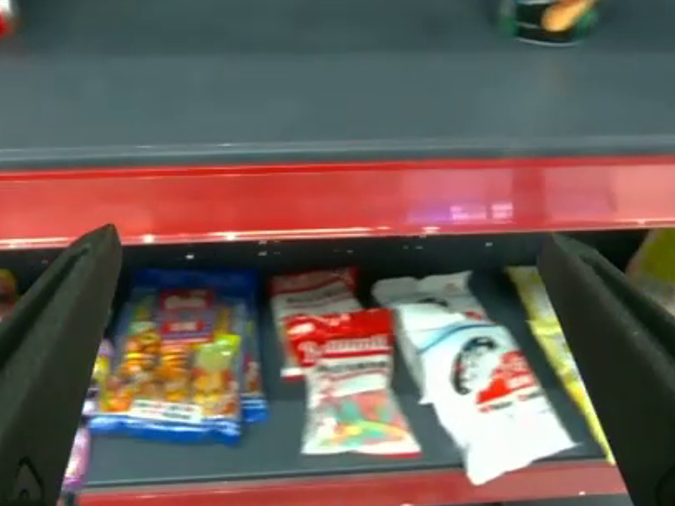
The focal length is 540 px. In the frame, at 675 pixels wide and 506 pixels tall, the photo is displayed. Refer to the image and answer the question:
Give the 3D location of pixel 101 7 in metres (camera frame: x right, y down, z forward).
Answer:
(-0.189, -0.197, 0.429)

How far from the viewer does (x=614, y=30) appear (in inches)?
17.13

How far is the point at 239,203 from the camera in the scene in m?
0.282

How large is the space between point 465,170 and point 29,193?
0.739 ft

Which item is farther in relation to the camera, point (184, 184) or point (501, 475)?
point (501, 475)

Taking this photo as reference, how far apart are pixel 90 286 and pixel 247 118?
0.220m

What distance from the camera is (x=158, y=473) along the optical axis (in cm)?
54.4

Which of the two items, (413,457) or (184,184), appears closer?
(184,184)

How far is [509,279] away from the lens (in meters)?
0.785

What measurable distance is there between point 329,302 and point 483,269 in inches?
9.44

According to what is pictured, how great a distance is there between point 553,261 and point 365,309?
59.3 cm

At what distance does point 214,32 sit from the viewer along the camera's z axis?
1.320 feet

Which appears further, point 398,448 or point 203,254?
point 203,254

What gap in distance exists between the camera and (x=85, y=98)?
0.320 m

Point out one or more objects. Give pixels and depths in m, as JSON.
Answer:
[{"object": "snack packets", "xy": [178, 362], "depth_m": 0.604}]

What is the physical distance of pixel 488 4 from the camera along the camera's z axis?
0.464 metres

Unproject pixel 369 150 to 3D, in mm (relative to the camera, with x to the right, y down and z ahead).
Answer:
(16, -53, 287)

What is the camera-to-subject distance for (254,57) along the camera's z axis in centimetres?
37.2
